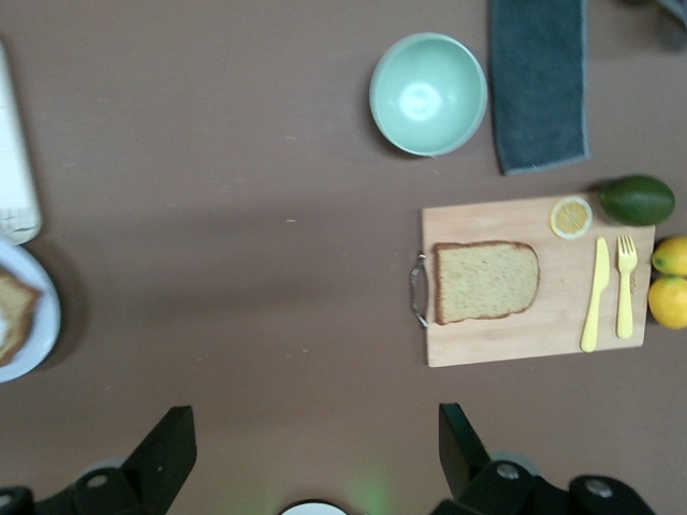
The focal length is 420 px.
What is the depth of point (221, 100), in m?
0.523
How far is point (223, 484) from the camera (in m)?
0.666
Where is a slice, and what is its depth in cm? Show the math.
Pixel: (487, 279)
Opposite edges: (436, 284), (538, 279)
Apparent span = sqrt((538 - 436)^2 + (284 - 279)^2) = 102 px
Real span: about 14.8 cm
Depth = focal length * real span / apparent span = 420 * 14.8 / 102 = 60.9 cm
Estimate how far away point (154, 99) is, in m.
0.519
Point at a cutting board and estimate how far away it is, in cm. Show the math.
Pixel: (547, 329)
Opposite edges: (427, 288), (649, 267)
Apparent span = sqrt((649 - 427)^2 + (288 - 267)^2) = 223 px
Real span: about 32.6 cm
Depth = focal length * real span / apparent span = 420 * 32.6 / 223 = 61.4 cm
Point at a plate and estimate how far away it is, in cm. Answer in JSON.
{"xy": [17, 262], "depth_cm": 53.0}
